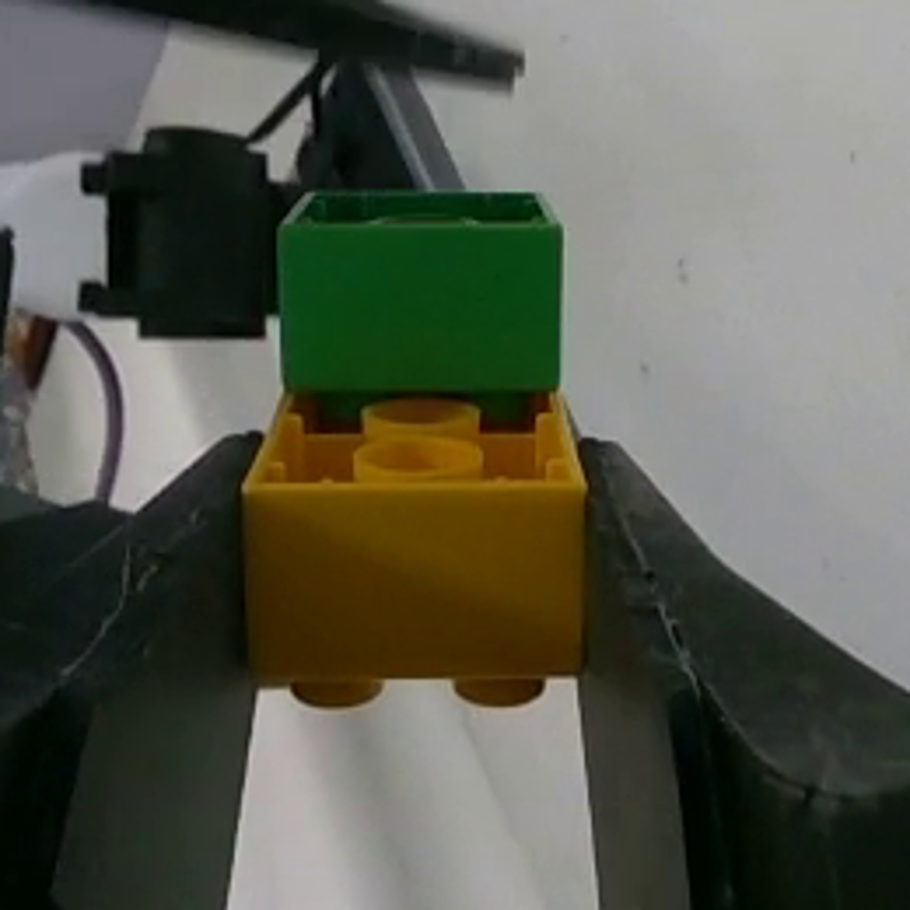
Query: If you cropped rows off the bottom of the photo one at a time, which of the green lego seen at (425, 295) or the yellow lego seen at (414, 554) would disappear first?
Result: The yellow lego.
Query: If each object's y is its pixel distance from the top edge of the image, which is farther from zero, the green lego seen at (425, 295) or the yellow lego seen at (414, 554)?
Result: The yellow lego.
